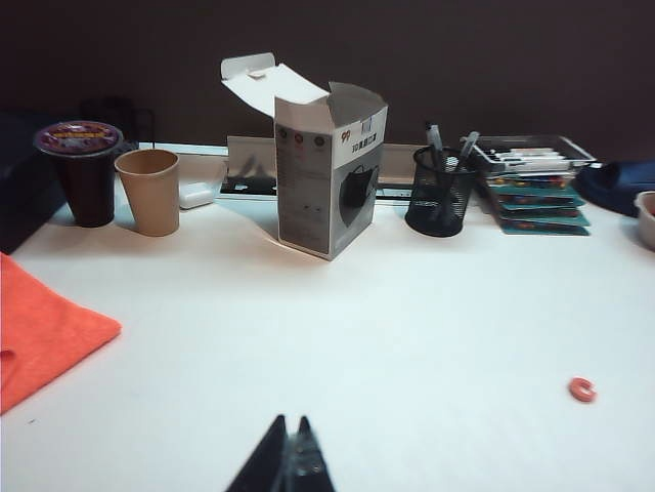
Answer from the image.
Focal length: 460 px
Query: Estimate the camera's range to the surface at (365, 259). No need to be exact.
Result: 0.59m, roughly.
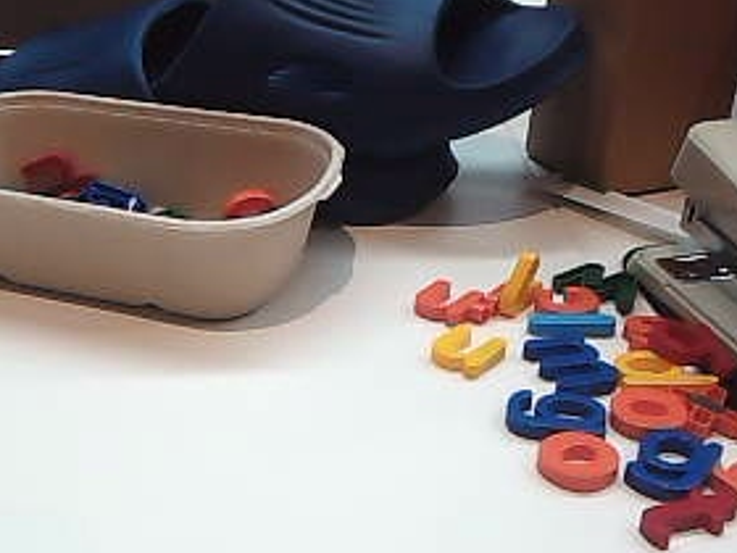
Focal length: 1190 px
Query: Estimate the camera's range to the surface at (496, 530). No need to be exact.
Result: 0.36m, roughly.
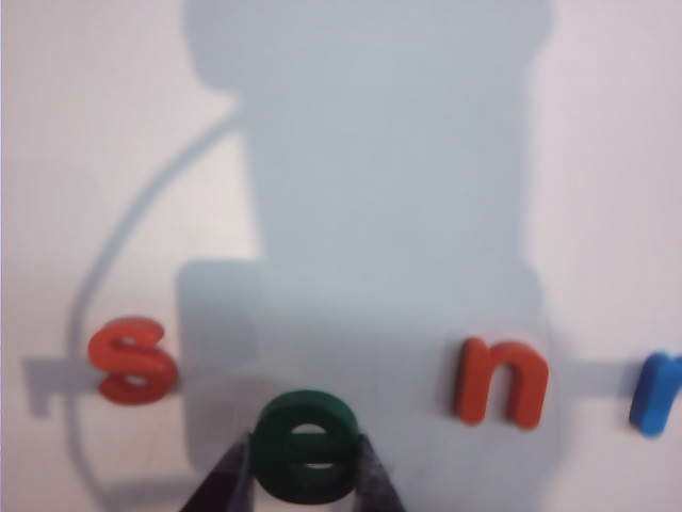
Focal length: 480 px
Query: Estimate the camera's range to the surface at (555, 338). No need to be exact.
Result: 0.13m, roughly.
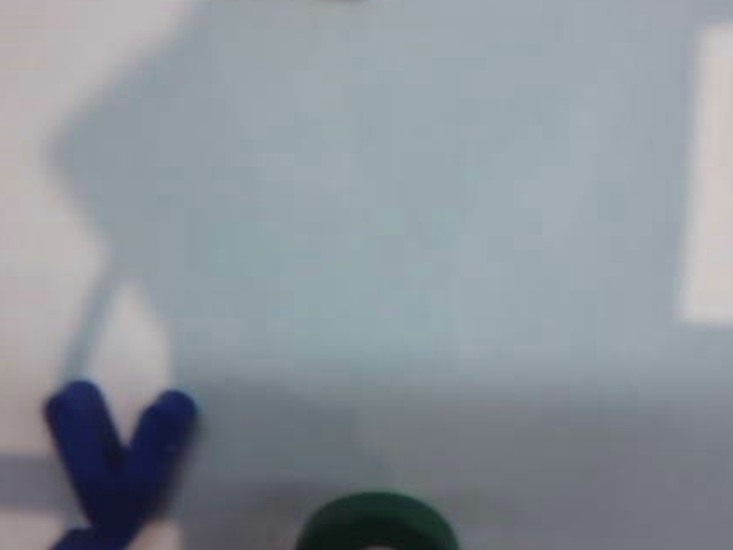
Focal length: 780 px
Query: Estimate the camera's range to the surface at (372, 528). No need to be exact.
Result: 0.10m, roughly.
